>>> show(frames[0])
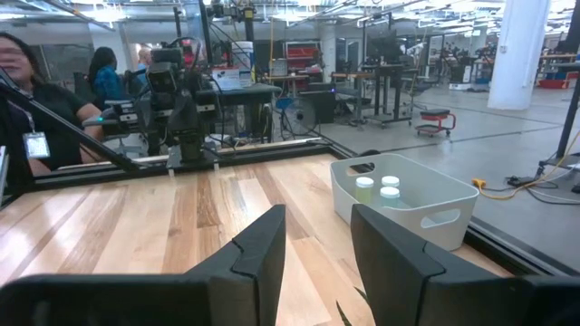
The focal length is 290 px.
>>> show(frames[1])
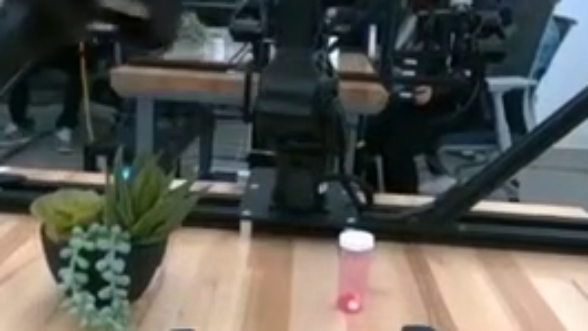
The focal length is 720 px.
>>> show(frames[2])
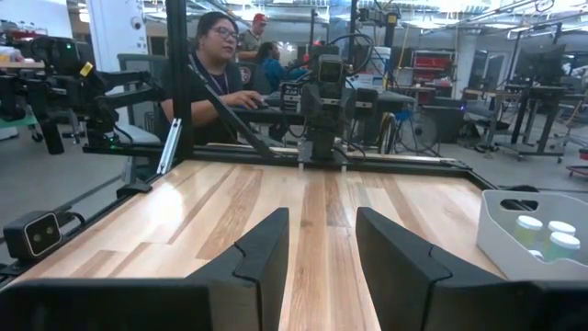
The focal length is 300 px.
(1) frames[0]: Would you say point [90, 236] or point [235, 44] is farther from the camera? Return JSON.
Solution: {"result": "point [235, 44]"}
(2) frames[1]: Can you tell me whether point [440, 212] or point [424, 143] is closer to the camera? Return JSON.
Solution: {"result": "point [440, 212]"}
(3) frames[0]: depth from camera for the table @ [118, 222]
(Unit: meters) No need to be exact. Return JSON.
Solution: {"result_m": 0.50}
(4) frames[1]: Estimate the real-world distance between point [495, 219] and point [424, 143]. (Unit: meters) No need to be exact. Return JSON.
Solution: {"result_m": 1.84}
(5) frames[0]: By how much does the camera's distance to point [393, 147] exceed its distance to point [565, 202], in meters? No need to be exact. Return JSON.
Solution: {"result_m": 1.08}
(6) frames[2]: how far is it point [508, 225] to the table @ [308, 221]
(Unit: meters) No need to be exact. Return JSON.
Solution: {"result_m": 0.31}
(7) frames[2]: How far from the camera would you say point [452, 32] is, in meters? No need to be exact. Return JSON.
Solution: {"result_m": 4.02}
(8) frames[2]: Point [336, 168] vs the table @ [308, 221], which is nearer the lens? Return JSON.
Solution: {"result": "table @ [308, 221]"}
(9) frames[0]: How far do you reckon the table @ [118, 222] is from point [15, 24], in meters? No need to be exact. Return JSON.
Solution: {"result_m": 4.74}
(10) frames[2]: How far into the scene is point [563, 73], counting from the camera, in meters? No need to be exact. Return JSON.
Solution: {"result_m": 3.34}
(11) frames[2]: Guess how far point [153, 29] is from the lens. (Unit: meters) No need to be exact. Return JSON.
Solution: {"result_m": 4.19}
